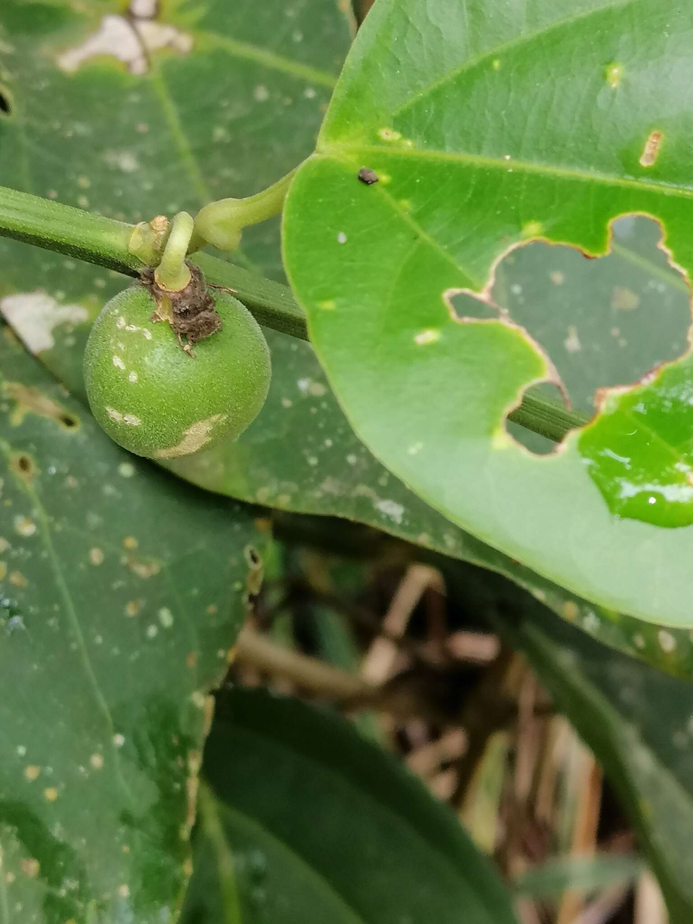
the leaf petiole at x=237, y=215 → the green round fruit at x=173, y=379 length:
2.0 cm
the point at x=372, y=388 depth:
12.5 cm
camera range to the green round fruit:
14.3 cm
sensor-to-leaf petiole at x=237, y=215 distance:
13.8 cm
